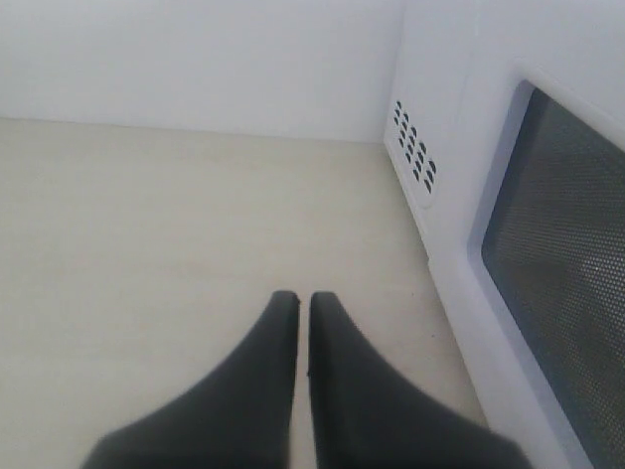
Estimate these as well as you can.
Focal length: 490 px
Checking: how far is the spot at pixel (27, 31) from my camera right now? 58.0 cm
I want to know how far the spot at pixel (27, 31) is from the spot at pixel (482, 330). 60.2 cm
How far off is the spot at pixel (482, 330) from whoever took this picture? 32.6 cm
Compared with the spot at pixel (271, 346), is the spot at pixel (470, 59) closer to the camera? True or false? false
depth of the spot at pixel (272, 308) 10.4 cm
how far away is the spot at pixel (56, 123) from the camera in this shot 64.6 cm
